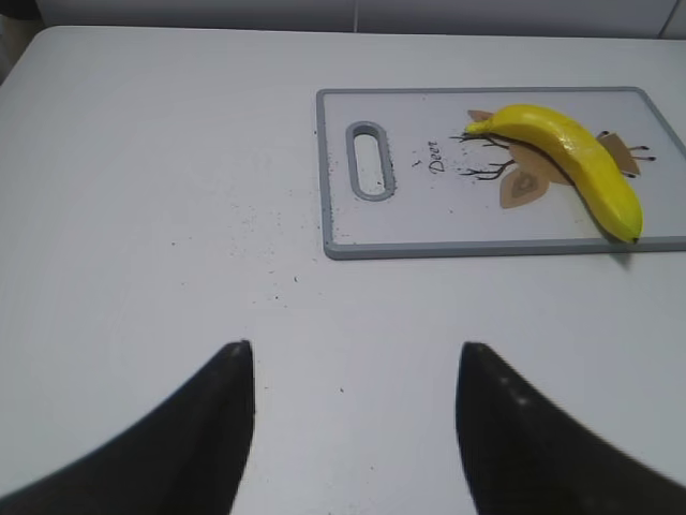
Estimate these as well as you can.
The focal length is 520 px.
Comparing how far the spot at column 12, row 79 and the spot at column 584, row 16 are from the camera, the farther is the spot at column 584, row 16.
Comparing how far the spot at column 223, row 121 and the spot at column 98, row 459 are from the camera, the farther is the spot at column 223, row 121.
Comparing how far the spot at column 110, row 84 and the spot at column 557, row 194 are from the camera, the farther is the spot at column 110, row 84.
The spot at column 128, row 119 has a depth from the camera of 0.529 m.
